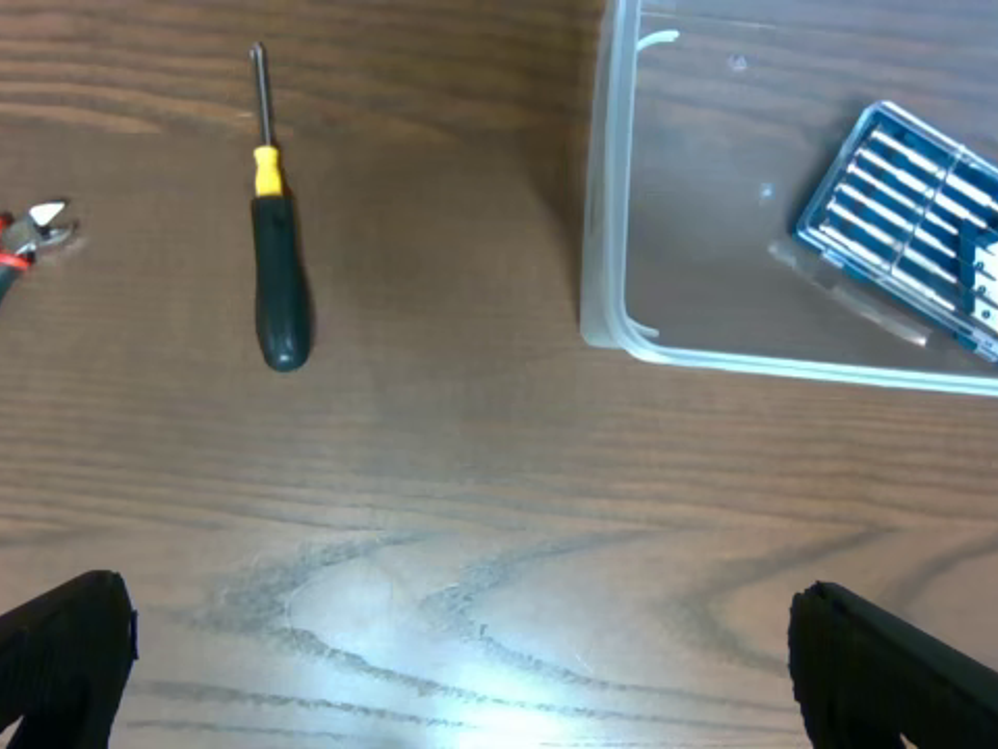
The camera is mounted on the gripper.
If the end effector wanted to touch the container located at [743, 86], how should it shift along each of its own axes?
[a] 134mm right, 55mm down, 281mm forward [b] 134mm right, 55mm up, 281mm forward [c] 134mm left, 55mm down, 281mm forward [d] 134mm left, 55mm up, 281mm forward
[b] 134mm right, 55mm up, 281mm forward
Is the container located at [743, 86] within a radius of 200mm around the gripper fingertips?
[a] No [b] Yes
[a] No
